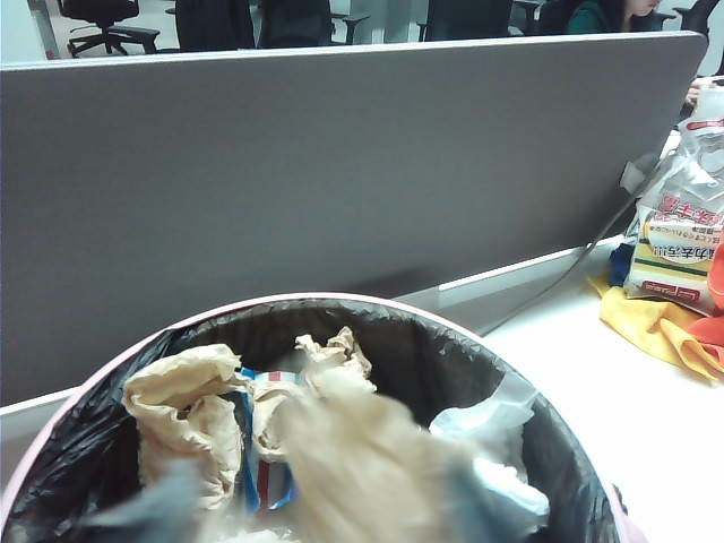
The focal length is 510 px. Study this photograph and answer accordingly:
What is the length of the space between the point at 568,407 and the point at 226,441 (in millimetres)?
468

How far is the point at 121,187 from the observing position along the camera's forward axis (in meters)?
0.443

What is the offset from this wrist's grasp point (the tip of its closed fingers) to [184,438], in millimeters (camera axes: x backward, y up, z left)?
(-125, -33, 70)

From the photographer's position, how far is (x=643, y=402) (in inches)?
24.15

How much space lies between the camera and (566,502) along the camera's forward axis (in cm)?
22.5

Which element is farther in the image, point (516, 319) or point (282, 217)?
point (516, 319)

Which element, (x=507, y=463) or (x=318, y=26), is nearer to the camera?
(x=507, y=463)

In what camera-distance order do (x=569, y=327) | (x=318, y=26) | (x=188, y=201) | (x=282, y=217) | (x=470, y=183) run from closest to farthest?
1. (x=188, y=201)
2. (x=282, y=217)
3. (x=470, y=183)
4. (x=569, y=327)
5. (x=318, y=26)

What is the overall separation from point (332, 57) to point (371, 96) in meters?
0.058

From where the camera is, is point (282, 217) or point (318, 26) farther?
point (318, 26)

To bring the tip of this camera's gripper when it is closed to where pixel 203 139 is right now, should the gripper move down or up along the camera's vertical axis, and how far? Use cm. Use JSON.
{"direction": "up", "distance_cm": 15.5}

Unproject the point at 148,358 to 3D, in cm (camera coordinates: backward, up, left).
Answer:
(-25.6, -4.2, 11.1)

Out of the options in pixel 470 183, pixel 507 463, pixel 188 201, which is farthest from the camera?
pixel 470 183

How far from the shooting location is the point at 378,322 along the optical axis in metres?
0.307

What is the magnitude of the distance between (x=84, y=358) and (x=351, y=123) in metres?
0.358

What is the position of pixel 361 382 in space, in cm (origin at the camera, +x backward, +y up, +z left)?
(-28.2, -6.0, 0.6)

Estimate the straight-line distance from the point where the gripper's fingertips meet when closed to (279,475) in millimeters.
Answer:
172

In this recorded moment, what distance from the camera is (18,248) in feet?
1.415

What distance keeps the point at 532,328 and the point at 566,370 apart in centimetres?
7.9

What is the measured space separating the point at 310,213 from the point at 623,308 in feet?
1.541

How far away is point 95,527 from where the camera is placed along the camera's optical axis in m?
0.207

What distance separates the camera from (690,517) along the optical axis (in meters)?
0.496

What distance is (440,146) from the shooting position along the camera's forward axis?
1.901 ft

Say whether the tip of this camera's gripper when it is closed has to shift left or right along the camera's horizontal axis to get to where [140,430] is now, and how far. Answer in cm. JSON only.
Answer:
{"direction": "left", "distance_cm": 9.4}

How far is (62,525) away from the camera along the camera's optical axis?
198 millimetres

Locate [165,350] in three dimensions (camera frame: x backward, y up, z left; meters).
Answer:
(-0.264, -0.040, 0.105)

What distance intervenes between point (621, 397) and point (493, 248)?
250 millimetres
